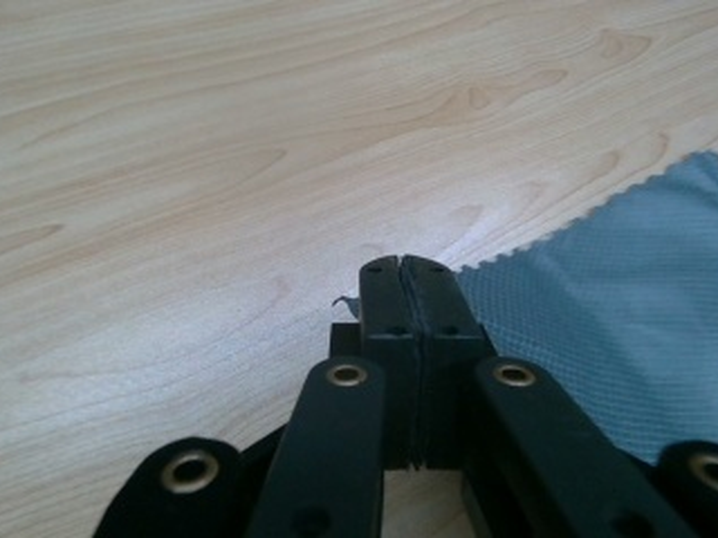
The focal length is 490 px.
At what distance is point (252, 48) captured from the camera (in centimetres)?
25.4

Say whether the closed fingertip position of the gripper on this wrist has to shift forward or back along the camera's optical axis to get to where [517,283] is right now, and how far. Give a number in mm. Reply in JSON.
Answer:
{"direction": "forward", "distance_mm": 85}

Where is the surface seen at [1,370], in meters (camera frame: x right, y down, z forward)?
(-0.126, 0.036, 0.168)

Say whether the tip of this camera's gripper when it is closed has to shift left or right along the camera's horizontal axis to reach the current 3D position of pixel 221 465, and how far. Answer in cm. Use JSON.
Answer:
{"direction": "left", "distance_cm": 2.5}

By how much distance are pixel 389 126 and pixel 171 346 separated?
14.2cm

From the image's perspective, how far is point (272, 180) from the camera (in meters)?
0.217

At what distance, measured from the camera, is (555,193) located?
228mm

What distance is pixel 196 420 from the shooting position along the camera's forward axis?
0.167 m

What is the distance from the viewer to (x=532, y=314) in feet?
0.627

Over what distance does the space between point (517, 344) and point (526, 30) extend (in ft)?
0.645

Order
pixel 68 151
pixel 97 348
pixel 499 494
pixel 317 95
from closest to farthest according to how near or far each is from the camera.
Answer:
pixel 499 494 → pixel 97 348 → pixel 68 151 → pixel 317 95

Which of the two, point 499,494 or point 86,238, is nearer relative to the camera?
point 499,494

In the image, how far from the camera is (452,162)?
0.757 ft

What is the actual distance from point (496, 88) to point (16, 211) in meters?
0.233

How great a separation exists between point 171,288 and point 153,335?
0.020 metres

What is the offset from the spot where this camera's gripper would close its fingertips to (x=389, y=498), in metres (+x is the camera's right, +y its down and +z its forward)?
(0.002, 0.069, 0.048)

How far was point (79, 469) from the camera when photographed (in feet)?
0.514

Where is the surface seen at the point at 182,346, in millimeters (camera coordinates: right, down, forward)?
(-65, 29, 179)

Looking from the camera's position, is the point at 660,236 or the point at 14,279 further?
the point at 660,236

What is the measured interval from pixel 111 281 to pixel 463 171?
159 mm

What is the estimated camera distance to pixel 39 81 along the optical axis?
0.754ft

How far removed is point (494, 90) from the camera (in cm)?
25.6

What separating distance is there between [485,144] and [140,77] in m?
0.173

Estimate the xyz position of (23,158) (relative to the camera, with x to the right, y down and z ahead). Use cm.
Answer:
(-14.7, -4.9, 20.9)

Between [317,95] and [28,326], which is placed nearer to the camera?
[28,326]

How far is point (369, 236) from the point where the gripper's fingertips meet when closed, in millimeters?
97

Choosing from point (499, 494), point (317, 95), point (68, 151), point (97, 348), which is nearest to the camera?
point (499, 494)
